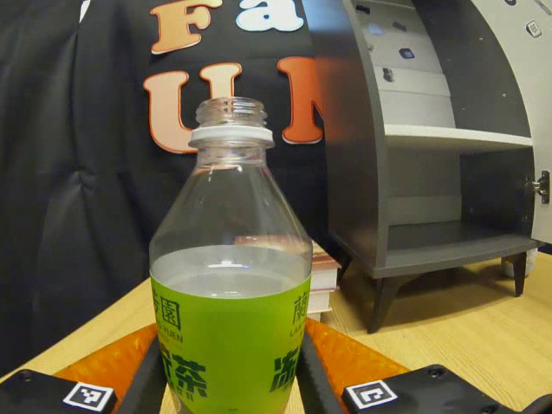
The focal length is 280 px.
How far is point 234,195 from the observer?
99 mm

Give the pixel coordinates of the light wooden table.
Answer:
(474, 333)

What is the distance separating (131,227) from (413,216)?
2.796ft

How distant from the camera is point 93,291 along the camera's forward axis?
0.728 metres

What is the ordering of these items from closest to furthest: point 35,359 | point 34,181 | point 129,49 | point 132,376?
point 132,376
point 35,359
point 34,181
point 129,49

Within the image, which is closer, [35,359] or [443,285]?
[35,359]

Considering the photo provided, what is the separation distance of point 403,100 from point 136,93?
804 millimetres

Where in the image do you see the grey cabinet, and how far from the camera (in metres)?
[423, 135], 0.325 metres

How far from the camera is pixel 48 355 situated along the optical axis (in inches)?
10.11

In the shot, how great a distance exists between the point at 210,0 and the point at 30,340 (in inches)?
54.91

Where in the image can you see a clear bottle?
(230, 314)

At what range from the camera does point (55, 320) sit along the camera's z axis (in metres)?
0.556

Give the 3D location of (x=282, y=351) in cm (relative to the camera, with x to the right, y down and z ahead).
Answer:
(0.5, 6.3, 9.4)

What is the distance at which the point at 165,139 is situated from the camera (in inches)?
30.40

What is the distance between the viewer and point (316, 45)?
22.79 inches

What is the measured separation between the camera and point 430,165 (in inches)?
23.21

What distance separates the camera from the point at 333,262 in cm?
42.1

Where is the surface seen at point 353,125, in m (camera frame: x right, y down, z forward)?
(0.130, -0.149, 0.424)

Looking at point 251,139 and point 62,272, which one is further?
point 62,272

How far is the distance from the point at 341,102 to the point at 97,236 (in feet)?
2.725
